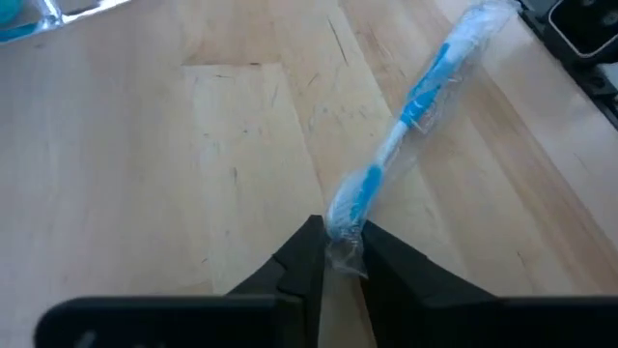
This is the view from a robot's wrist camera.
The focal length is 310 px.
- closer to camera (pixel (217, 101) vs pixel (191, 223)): pixel (191, 223)
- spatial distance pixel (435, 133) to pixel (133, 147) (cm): 13
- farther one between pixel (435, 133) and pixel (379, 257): pixel (435, 133)
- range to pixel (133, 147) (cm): 11
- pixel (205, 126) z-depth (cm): 12
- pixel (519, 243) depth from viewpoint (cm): 13
